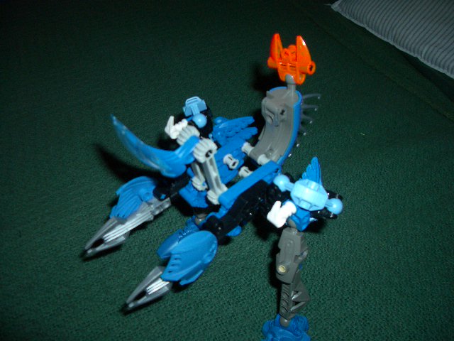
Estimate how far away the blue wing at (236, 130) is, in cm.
31.8
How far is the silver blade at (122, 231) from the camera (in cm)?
39.0
